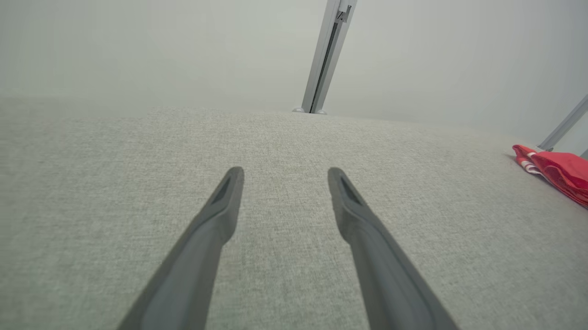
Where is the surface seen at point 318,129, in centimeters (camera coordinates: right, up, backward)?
(3.2, 3.7, -28.7)

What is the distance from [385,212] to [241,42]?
0.491 metres

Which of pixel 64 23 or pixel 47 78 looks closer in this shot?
pixel 64 23

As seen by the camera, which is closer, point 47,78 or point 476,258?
point 476,258

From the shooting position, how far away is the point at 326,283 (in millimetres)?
126

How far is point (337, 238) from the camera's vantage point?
0.496 ft

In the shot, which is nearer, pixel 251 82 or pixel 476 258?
pixel 476 258

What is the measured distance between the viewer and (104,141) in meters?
0.190

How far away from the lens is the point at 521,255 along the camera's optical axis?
17.1 cm

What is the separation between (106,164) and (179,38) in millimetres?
423

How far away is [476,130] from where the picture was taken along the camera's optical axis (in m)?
0.437

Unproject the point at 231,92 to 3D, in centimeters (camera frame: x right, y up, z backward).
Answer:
(-16.0, 17.1, -57.7)

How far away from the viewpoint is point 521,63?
684mm

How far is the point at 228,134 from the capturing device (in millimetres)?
236

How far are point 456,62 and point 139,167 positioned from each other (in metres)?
0.818

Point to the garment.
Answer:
[562,176]

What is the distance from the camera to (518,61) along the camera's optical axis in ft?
2.217
